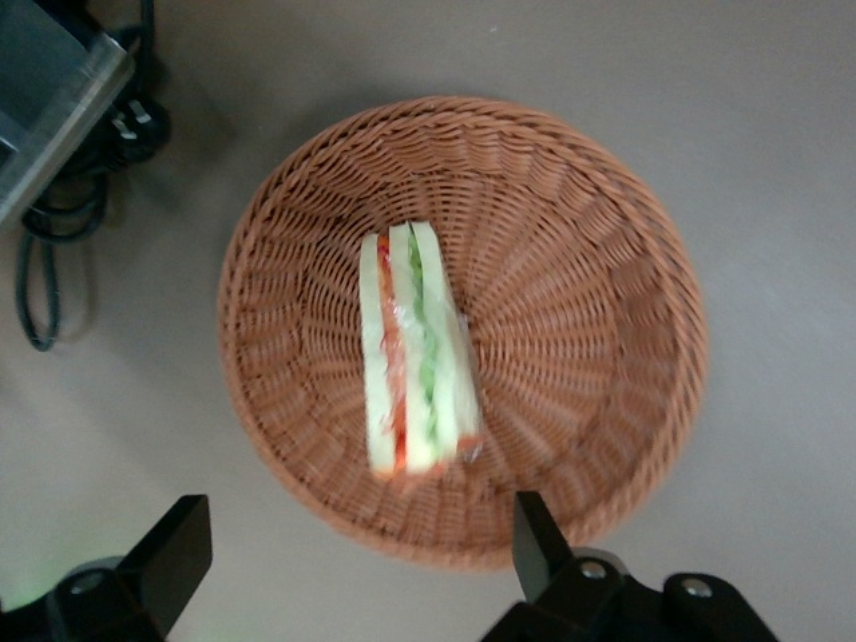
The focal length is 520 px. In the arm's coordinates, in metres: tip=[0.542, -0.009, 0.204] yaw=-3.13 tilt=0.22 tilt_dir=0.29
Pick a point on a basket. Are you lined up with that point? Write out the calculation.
Basket: pixel (589, 294)
Where the gripper would land: (448, 387)
Offset right in the image: about 0.073 m
Offset up in the image: about 0.034 m
Image right, in the arm's axes = (cos(yaw), sin(yaw)) = (cos(-3.13), sin(-3.13)) = (-1.000, -0.012)
Image up, in the arm's axes = (-sin(yaw), cos(yaw)) = (0.012, -1.000)
Move = offset right * image right + offset up * image up = 0.073 * (-1.000, -0.012) + 0.034 * (0.012, -1.000) = (-0.073, -0.035) m
Target = tip + move = (0.542, -0.009) + (-0.073, -0.035) = (0.469, -0.044) m
Length of the move = sqrt((-0.073)^2 + (-0.035)^2) = 0.081 m
Lined up (within 0.02 m)? 0.081 >= 0.02, so no
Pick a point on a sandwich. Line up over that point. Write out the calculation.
Sandwich: pixel (417, 355)
Where the gripper would land: (448, 387)
Offset right in the image: about -0.018 m
Offset up in the image: about 0.013 m
Image right, in the arm's axes = (cos(yaw), sin(yaw)) = (cos(-3.13), sin(-3.13)) = (-1.000, -0.012)
Image up, in the arm's axes = (-sin(yaw), cos(yaw)) = (0.012, -1.000)
Move = offset right * image right + offset up * image up = -0.018 * (-1.000, -0.012) + 0.013 * (0.012, -1.000) = (0.018, -0.013) m
Target = tip + move = (0.542, -0.009) + (0.018, -0.013) = (0.560, -0.022) m
Length of the move = sqrt(0.018^2 + (-0.013)^2) = 0.022 m
Lined up to begin with (within 0.02 m)? 0.022 >= 0.02, so no
